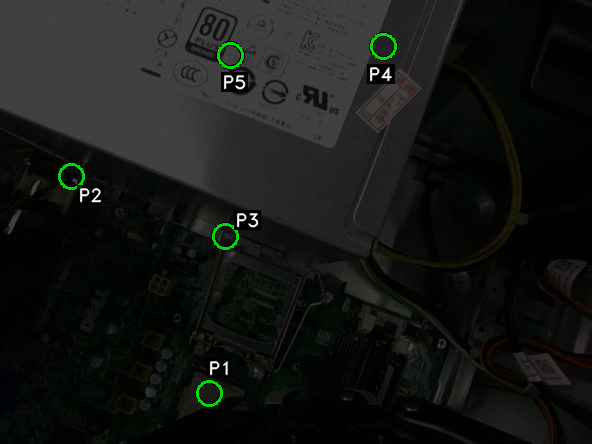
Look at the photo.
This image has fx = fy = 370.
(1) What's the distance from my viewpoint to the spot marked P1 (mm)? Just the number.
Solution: 202
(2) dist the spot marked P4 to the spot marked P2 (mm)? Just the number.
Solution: 194
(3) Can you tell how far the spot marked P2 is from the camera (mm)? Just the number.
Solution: 209
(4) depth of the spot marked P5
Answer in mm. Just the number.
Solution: 82
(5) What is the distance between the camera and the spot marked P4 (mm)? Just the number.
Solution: 84
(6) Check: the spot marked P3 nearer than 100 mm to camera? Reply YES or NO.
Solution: NO
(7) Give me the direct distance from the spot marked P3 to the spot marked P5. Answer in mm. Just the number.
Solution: 151
